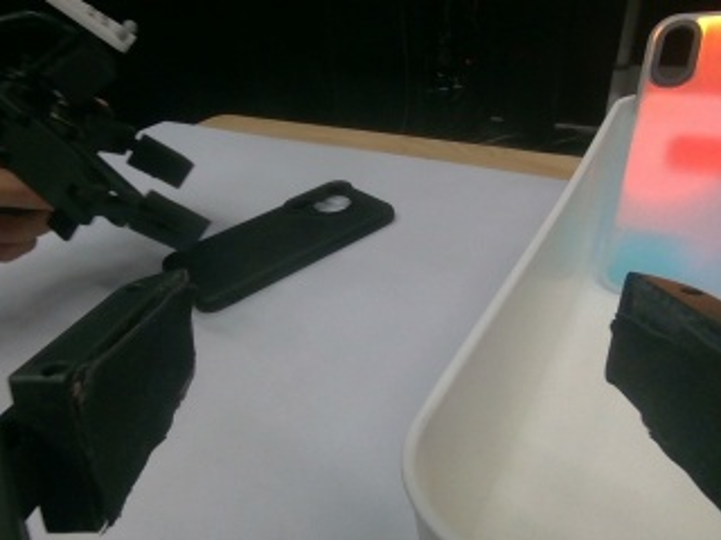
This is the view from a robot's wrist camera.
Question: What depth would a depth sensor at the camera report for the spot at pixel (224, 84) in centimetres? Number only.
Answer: 155.5

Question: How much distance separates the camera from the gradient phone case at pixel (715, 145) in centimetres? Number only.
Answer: 25.2

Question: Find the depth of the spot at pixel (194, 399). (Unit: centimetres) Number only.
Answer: 24.8

